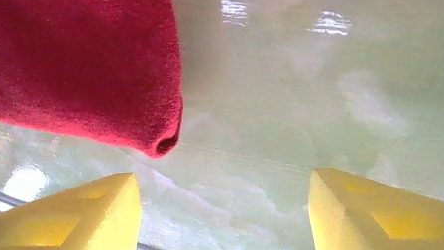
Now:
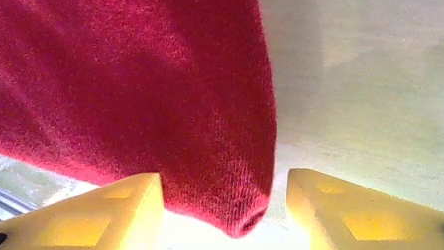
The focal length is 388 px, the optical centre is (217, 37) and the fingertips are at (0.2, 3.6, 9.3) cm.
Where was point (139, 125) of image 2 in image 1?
[78, 70]
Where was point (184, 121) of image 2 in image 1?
[114, 65]
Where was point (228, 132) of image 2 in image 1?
[147, 71]
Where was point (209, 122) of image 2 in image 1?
[133, 64]
